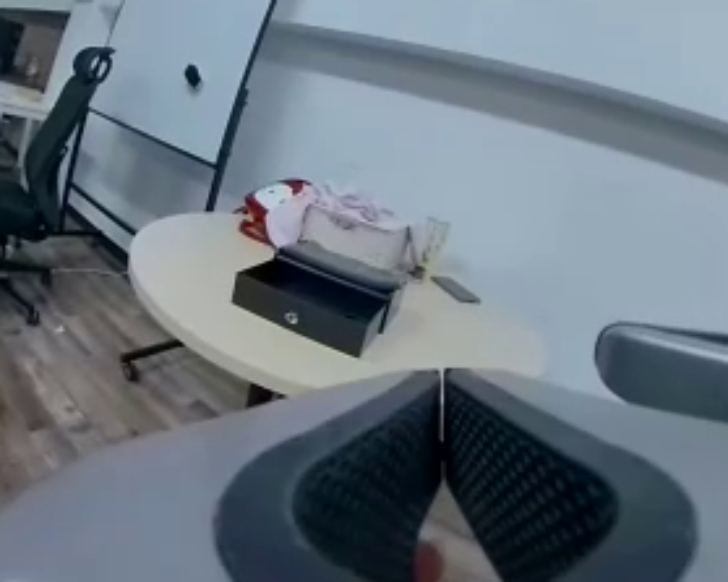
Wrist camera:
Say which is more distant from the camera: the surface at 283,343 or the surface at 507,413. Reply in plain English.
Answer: Of the surface at 283,343 and the surface at 507,413, the more distant from the viewpoint is the surface at 283,343.
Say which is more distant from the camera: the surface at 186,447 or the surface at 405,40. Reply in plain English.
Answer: Of the surface at 186,447 and the surface at 405,40, the more distant from the viewpoint is the surface at 405,40.
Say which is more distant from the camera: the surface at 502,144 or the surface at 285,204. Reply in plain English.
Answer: Of the surface at 502,144 and the surface at 285,204, the more distant from the viewpoint is the surface at 502,144.
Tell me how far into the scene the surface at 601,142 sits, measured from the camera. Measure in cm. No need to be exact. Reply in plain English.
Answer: The camera is separated from the surface at 601,142 by 105 centimeters.
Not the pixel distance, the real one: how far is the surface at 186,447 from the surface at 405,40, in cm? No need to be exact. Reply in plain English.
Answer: distance from the surface at 186,447 to the surface at 405,40 is roughly 140 centimeters
